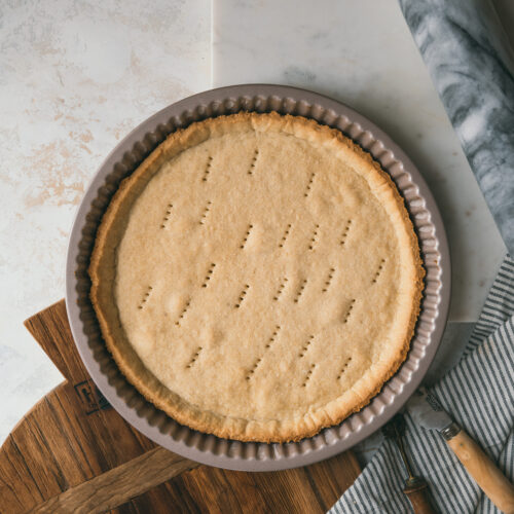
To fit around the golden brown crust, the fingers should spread 10 inches.
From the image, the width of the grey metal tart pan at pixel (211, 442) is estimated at 11 inches.
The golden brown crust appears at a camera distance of 22 inches.
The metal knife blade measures 1 inch across.
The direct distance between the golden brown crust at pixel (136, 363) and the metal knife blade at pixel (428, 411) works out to 9 inches.
